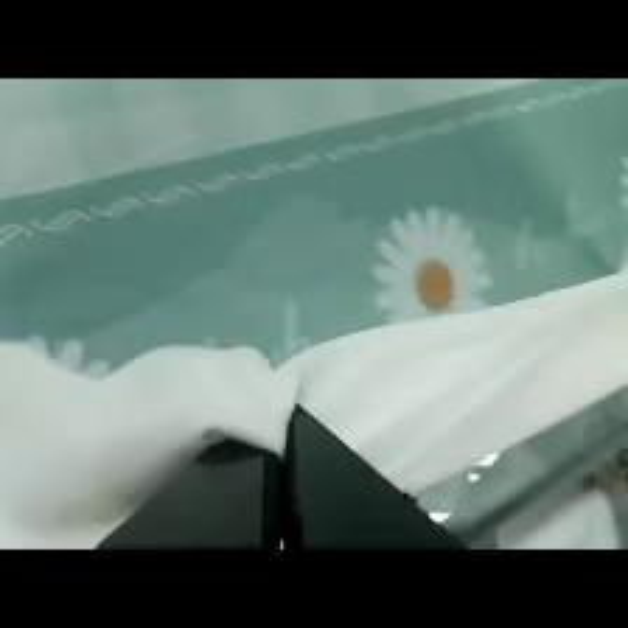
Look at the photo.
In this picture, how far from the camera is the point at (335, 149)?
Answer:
0.492 meters
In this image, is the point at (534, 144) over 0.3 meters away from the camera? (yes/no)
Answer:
yes
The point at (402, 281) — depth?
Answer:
0.510 meters
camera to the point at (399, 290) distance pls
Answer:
0.508 meters
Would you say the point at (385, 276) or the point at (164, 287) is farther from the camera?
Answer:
the point at (385, 276)
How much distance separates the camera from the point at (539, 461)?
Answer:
0.570 meters
